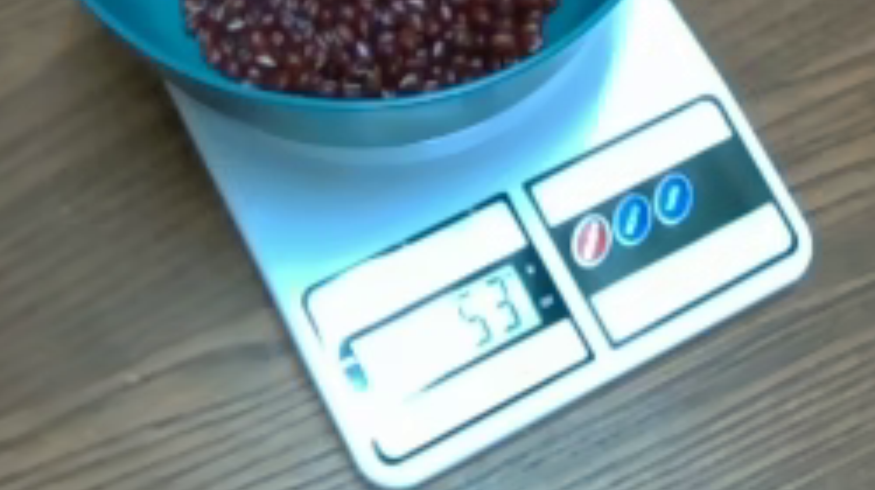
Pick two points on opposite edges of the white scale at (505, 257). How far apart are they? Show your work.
Actual span ≈ 15.1 cm
Opposite edges: (273, 300), (718, 78)
Span in pixels = √((718 − 273)² + (300 − 78)²) = 497 px
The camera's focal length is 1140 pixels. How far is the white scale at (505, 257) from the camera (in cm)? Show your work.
Depth = focal length × actual span ÷ span in pixels = 1140 × 15.1 ÷ 497 = 34.6 cm
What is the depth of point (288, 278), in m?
0.326
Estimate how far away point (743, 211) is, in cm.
34.5
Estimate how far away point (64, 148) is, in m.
0.358
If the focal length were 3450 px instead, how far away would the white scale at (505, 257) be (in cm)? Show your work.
Depth = focal length × actual span ÷ span in pixels = 3450 × 15.1 ÷ 497 = 104.8 cm
